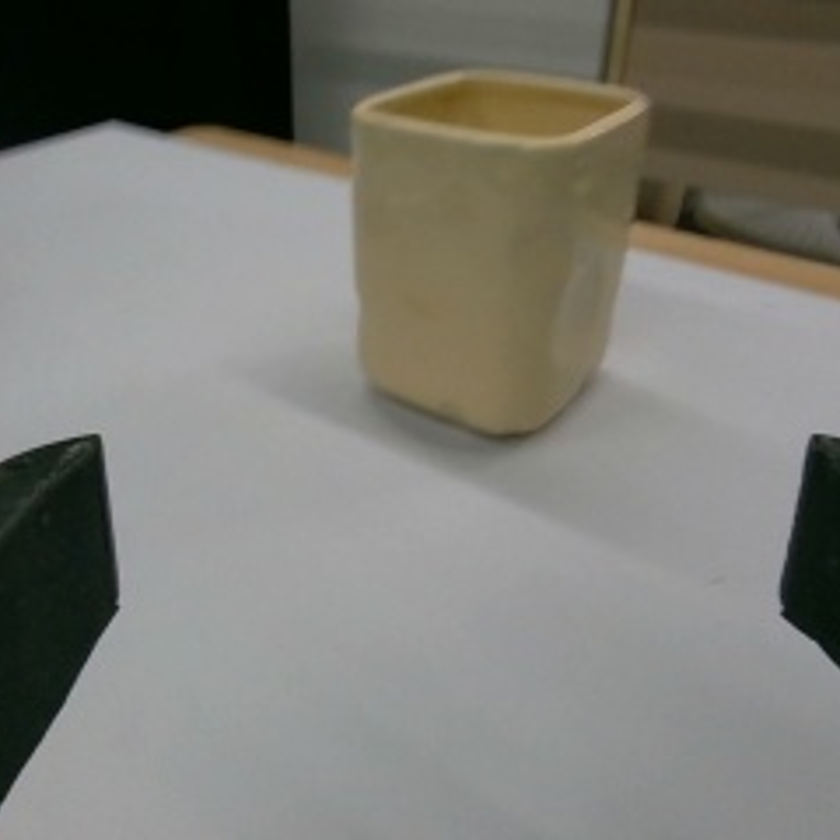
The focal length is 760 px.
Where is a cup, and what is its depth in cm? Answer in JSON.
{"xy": [498, 152], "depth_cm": 21.9}
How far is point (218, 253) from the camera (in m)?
0.43
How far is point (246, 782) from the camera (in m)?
0.18
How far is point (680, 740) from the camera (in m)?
0.18
